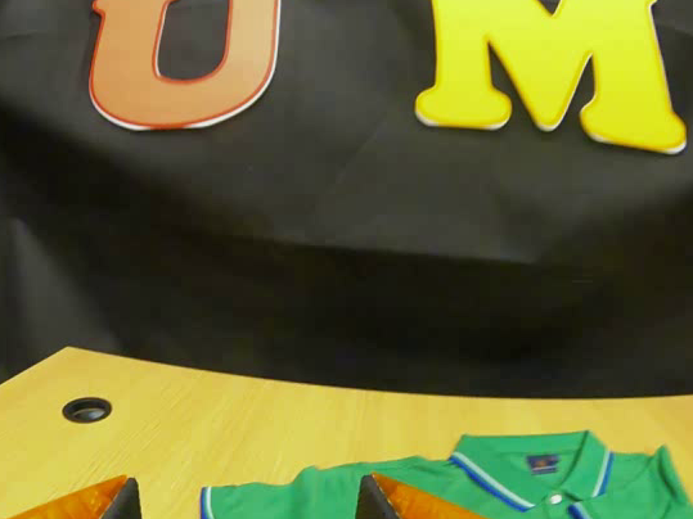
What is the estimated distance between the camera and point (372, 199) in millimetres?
434

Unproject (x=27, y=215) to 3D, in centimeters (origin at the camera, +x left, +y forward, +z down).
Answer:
(47.5, 48.4, -8.2)

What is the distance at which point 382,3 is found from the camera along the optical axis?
37.9cm

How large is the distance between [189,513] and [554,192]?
0.478 meters

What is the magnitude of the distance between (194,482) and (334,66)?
0.475 meters

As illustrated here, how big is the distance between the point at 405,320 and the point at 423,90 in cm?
28.7

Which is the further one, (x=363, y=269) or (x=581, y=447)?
(x=363, y=269)

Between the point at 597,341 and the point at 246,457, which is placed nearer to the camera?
the point at 246,457

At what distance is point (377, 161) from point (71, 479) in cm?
44.9

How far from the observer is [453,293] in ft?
1.471

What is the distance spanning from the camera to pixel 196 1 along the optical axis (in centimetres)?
39.9

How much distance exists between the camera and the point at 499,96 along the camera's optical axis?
15.42 inches

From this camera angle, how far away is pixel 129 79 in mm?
424

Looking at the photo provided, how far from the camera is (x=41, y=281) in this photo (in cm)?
51.2

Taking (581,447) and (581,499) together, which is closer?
(581,499)

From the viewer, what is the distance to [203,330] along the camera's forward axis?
1.642 ft

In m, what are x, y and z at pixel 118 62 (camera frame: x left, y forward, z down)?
(0.281, 0.420, -0.299)
